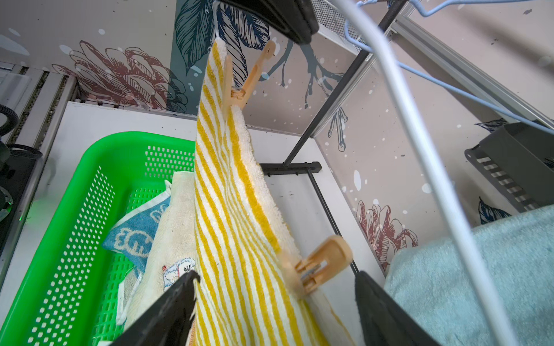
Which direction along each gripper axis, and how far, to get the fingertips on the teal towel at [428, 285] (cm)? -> 24.9 right, then 21.2 down, then 14.6 forward
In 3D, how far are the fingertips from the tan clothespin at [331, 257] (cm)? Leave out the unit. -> 2.9
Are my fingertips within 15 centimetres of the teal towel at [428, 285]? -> nope
